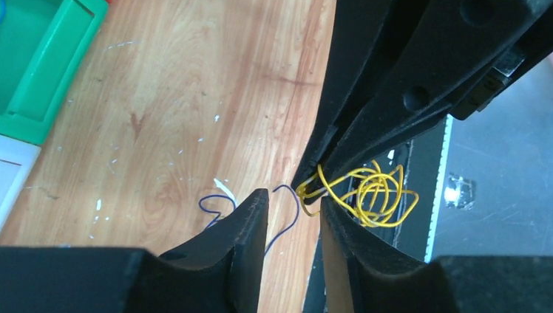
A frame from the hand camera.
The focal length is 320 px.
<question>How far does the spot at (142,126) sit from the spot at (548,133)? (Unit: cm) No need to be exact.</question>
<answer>62 cm</answer>
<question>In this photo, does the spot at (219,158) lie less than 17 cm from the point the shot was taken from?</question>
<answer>no</answer>
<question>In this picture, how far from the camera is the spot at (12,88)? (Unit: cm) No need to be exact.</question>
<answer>25 cm</answer>
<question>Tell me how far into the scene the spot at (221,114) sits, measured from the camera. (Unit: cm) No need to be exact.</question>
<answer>31 cm</answer>
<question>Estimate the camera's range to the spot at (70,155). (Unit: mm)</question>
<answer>268 mm</answer>
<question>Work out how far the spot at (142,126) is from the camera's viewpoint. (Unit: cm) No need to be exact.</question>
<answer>29 cm</answer>
